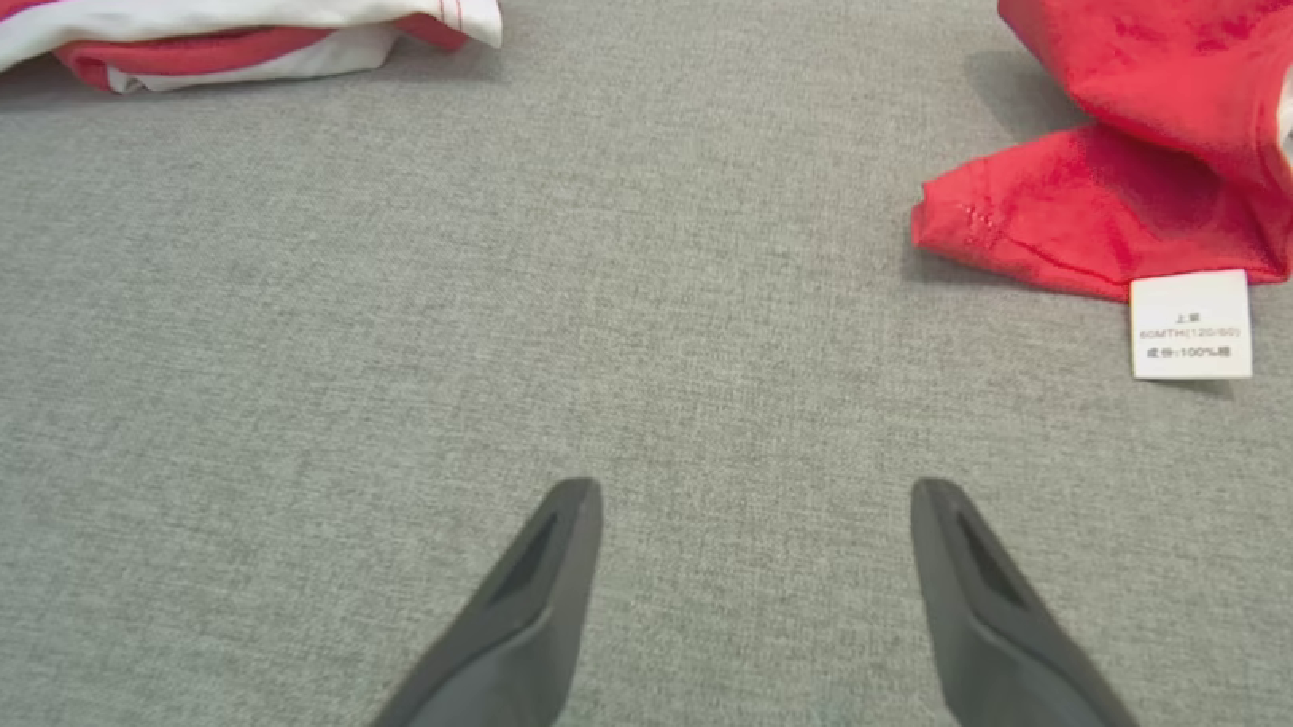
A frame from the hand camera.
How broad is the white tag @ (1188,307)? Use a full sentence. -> In reality, the white tag @ (1188,307) is 0.027 meters wide.
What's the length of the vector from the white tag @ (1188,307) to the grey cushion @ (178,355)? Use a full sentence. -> The real-world distance between the white tag @ (1188,307) and the grey cushion @ (178,355) is approximately 0.229 meters.
